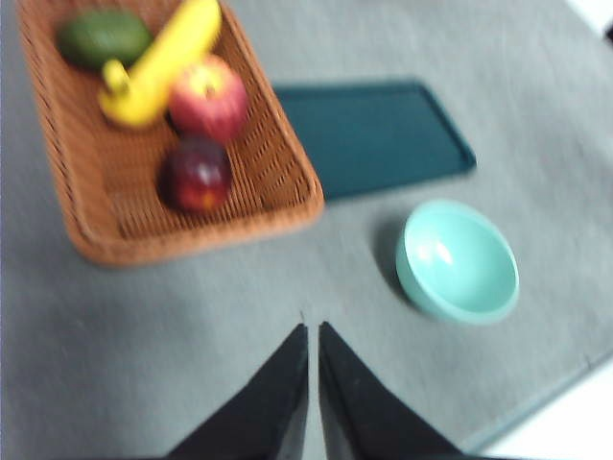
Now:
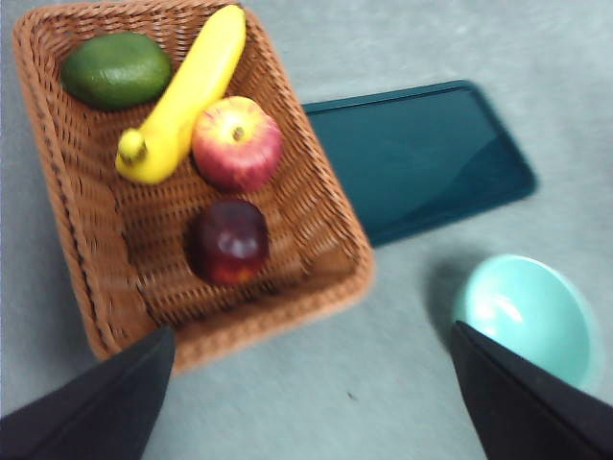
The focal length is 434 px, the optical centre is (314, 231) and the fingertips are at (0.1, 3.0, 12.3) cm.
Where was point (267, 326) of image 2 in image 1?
[225, 232]
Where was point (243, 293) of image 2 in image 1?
[205, 219]
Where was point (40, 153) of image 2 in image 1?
[35, 89]
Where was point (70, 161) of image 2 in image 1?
[59, 101]
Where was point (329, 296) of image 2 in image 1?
[282, 215]
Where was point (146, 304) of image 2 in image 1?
[118, 224]
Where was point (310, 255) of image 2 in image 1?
[268, 192]
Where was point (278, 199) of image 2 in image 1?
[243, 151]
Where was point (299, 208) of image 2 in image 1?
[260, 156]
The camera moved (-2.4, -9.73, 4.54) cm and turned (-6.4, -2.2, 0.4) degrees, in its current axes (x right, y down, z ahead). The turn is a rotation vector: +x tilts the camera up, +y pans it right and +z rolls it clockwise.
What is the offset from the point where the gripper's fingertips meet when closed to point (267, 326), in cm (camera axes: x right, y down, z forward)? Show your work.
In image 1: (225, 232)
Lens distortion: small
With the camera's turn undone = (225, 232) rotated by (6.4, 2.2, -0.4) degrees = (242, 184)
Parallax in y = 184 - 326 = -142 px
Pixels from centre = 184 - 231 = -47 px
Depth = (focal length * move down - pixels from centre * move ahead) / parallax = (434 * (-9.73) - (-47) * 4.54) / (-142) = (-4222.82 - (-213.38)) / (-142) = -4009.44 / (-142) = 28.2 cm
Right of the camera = (x - centre x) * depth / focal length = (267 - 314) * 28.2 / 434 = -3.1 cm
Down from the camera = (y - centre y) * depth / focal length = (326 - 231) * 28.2 / 434 = 6.2 cm
From the fingertips = (right, down, depth) - fingertips = (-3.1, 6.2, 28.2) - (0.1, 3.0, 12.3) = (-3.2, 3.2, 15.9) cm
Between the fingers? no
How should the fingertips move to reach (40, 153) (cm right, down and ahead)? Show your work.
In image 1: (35, 89)
Lens distortion: small
With the camera's turn undone = (35, 89) rotated by (6.4, 2.2, -0.4) degrees = (45, 39)
Parallax in y = 39 - 153 = -114 px
Pixels from centre = 39 - 231 = -192 px
Depth = (focal length * move down - pixels from centre * move ahead) / parallax = (434 * (-9.73) - (-192) * 4.54) / (-114) = (-4222.82 - (-871.68)) / (-114) = -3351.14 / (-114) = 29.4 cm
Right of the camera: about -18.4 cm
Down from the camera: about -5.2 cm
From the fingertips = (right, down, depth) - fingertips = (-18.4, -5.2, 29.4) - (0.1, 3.0, 12.3) = (-18.5, -8.2, 17.1) cm
Between the fingers? no
